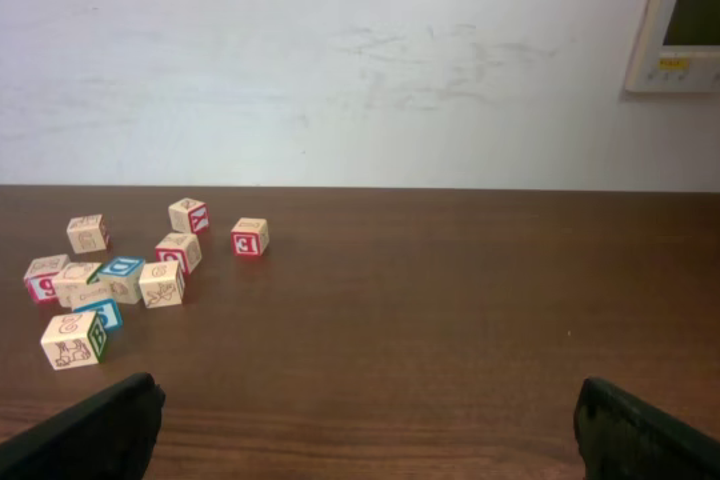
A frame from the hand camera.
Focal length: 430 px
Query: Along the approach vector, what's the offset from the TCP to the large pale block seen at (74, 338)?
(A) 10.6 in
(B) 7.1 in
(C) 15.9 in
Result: (B)
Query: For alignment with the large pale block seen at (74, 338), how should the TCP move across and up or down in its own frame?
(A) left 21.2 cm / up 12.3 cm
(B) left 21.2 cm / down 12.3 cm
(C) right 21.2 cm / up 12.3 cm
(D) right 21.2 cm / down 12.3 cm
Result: (B)
